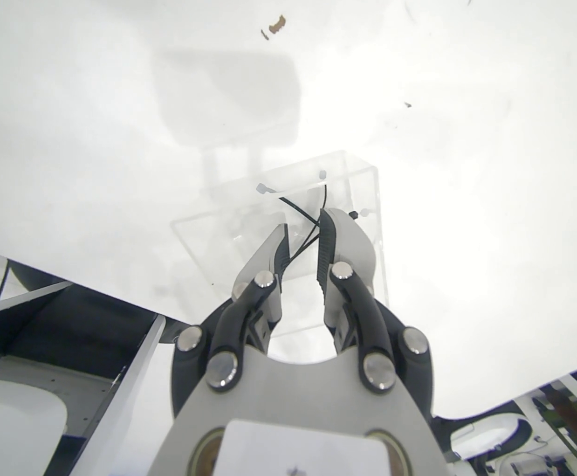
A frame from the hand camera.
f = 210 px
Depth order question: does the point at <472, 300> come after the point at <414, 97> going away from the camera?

yes

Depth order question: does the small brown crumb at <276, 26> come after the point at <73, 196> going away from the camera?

no

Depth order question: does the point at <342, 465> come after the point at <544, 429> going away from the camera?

no

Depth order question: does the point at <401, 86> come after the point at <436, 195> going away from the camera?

no

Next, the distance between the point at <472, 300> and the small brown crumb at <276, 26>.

0.26 meters

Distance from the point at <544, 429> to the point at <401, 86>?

2.77 meters

